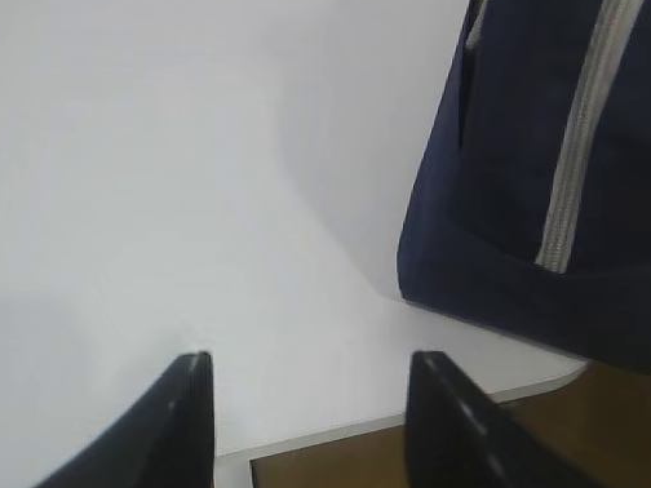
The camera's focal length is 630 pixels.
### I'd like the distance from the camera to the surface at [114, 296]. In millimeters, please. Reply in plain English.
Relative to the camera, the surface at [114, 296] sits at a depth of 385 mm.

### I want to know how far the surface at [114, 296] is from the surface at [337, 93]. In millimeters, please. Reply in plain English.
In the real scene, the surface at [114, 296] and the surface at [337, 93] are separated by 223 mm, point to point.

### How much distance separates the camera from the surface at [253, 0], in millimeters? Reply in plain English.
The camera sees the surface at [253, 0] at a depth of 563 mm.

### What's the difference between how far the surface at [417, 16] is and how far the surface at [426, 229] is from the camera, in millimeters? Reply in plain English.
The distance from the camera to the surface at [417, 16] minus the distance to the surface at [426, 229] comes out to 221 mm.

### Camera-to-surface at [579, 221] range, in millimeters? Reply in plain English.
The camera sees the surface at [579, 221] at a depth of 256 mm.

